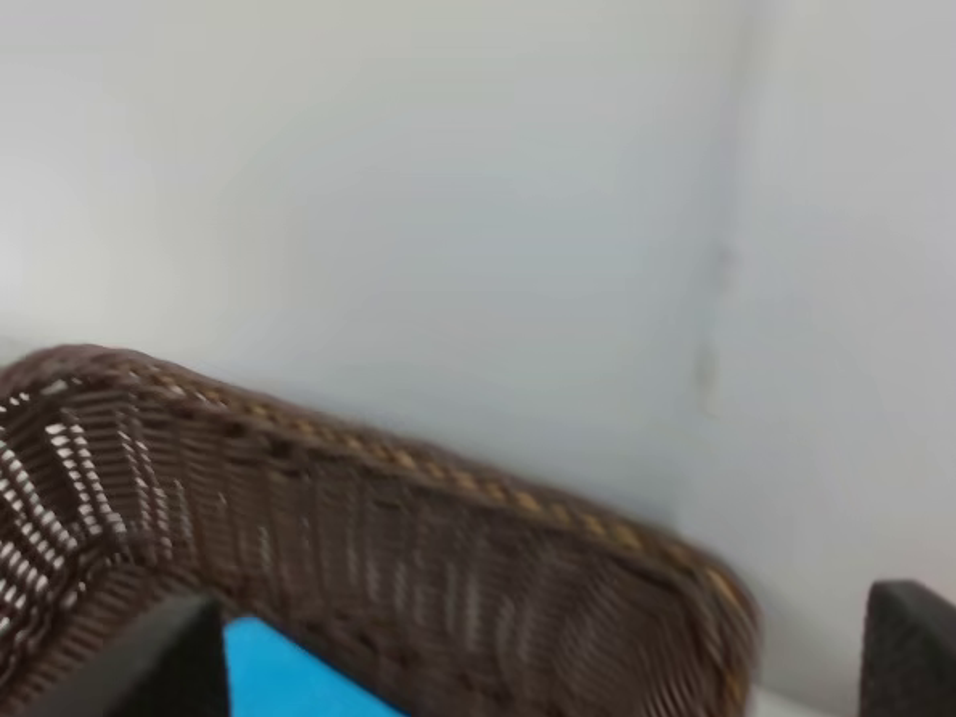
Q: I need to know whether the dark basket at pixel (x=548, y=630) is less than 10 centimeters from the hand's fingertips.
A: no
